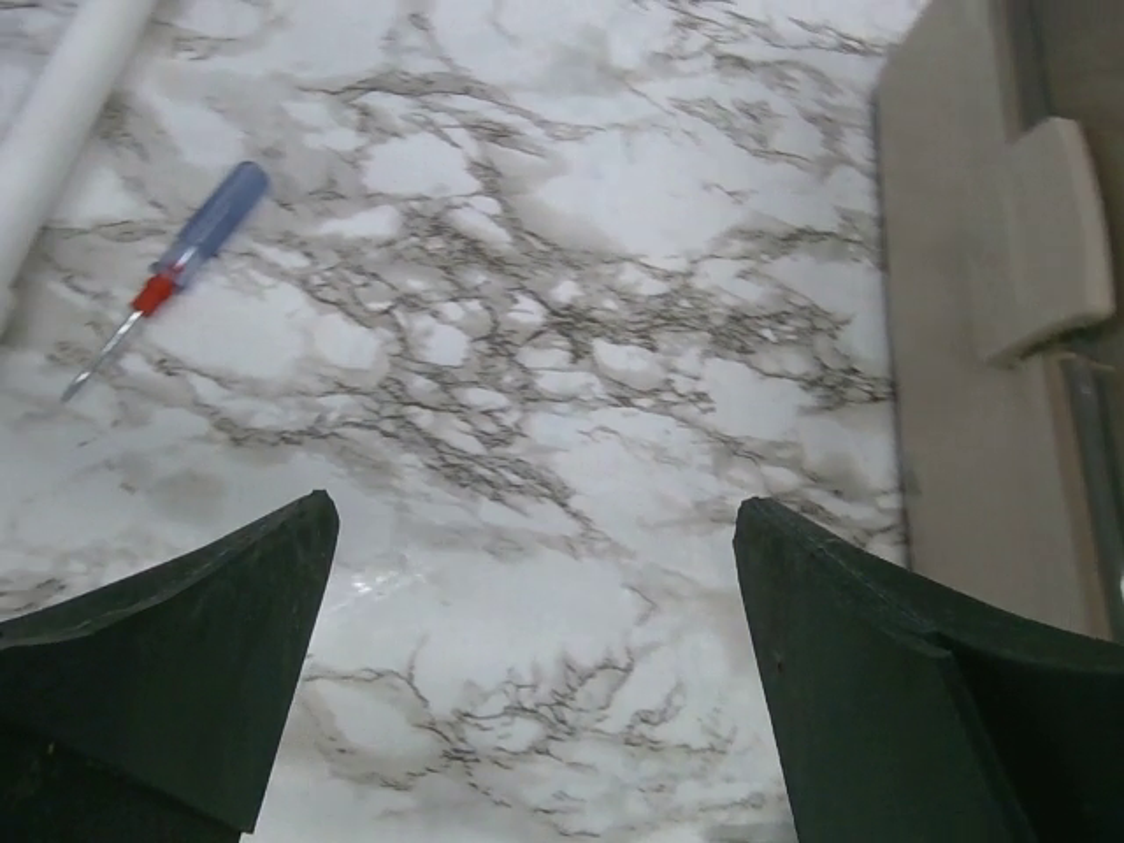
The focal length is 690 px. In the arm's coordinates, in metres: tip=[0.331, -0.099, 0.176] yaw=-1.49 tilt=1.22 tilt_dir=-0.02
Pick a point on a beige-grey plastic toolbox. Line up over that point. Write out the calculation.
Beige-grey plastic toolbox: pixel (958, 387)
Spot straight below the gripper: (460, 591)
Gap right in the picture ≈ 0.220 m
Gap up in the picture ≈ 0.092 m
Picture right, in the arm's axes = (cos(yaw), sin(yaw)) = (cos(-1.49), sin(-1.49)) = (0.081, -0.997)
Picture up, in the arm's axes = (-sin(yaw), cos(yaw)) = (0.997, 0.081)
Move = gap right · picture right + gap up · picture up = 0.220 · (0.081, -0.997) + 0.092 · (0.997, 0.081) = (0.110, -0.212) m
Target = tip + move = (0.331, -0.099) + (0.110, -0.212) = (0.441, -0.311) m
Length of the move = √(0.110² + (-0.212)²) = 0.239 m
Lined up before the move (within 0.02 m)? 0.239 ≥ 0.02, so no
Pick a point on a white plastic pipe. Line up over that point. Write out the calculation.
White plastic pipe: pixel (64, 104)
Spot straight below the gripper: (460, 591)
Gap right in the picture ≈ -0.181 m
Gap up in the picture ≈ 0.197 m
Picture right, in the arm's axes = (cos(yaw), sin(yaw)) = (cos(-1.49), sin(-1.49)) = (0.081, -0.997)
Picture up, in the arm's axes = (-sin(yaw), cos(yaw)) = (0.997, 0.081)
Move = gap right · picture right + gap up · picture up = -0.181 · (0.081, -0.997) + 0.197 · (0.997, 0.081) = (0.182, 0.196) m
Target = tip + move = (0.331, -0.099) + (0.182, 0.196) = (0.513, 0.097) m
Length of the move = √(0.182² + 0.196²) = 0.267 m
Lined up before the move (within 0.02 m)? 0.267 ≥ 0.02, so no
